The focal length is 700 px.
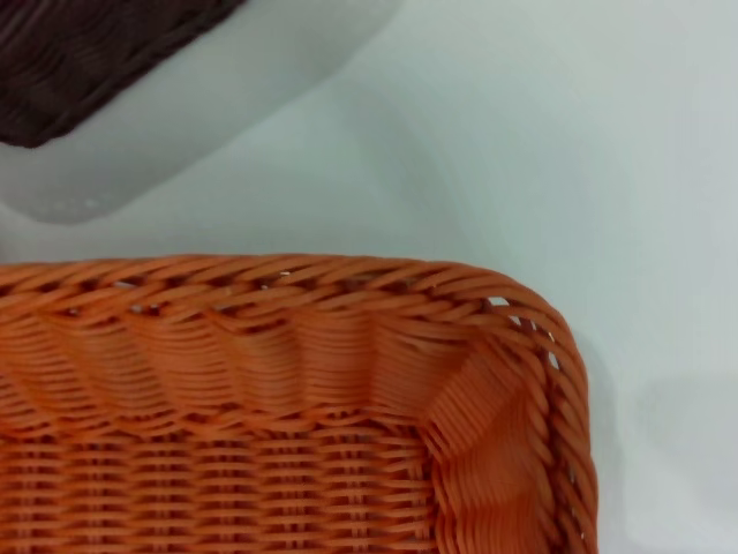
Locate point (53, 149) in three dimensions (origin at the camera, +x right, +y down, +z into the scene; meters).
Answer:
(-0.133, -0.053, 0.290)

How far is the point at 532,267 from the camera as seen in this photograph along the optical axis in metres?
0.292

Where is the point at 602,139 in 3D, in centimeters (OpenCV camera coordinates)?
(9.7, -6.0, 30.2)

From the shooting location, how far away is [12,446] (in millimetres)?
266

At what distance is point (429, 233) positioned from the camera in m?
0.292

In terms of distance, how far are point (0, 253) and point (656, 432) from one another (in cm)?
27.4

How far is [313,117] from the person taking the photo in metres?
0.297

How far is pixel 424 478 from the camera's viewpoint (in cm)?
27.2

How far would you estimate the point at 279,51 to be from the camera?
0.988 ft

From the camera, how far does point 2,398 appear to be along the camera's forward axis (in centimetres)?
25.3

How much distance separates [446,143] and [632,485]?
15.9cm

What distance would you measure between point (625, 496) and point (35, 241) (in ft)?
0.846

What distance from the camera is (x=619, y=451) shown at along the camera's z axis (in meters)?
0.284

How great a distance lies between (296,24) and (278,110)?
0.039 meters

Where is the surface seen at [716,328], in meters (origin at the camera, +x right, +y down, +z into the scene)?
(0.141, 0.021, 0.292)

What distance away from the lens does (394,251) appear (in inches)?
11.44

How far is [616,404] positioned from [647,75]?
0.143 metres

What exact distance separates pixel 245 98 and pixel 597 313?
173 millimetres
